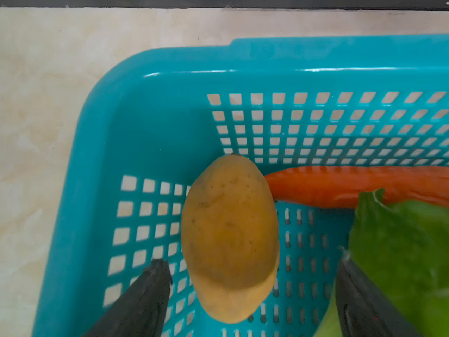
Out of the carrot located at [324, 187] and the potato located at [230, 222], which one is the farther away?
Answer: the carrot
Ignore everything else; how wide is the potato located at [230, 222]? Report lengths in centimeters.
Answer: about 5.5cm
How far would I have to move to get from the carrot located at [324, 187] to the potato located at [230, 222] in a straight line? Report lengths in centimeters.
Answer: about 7.3cm
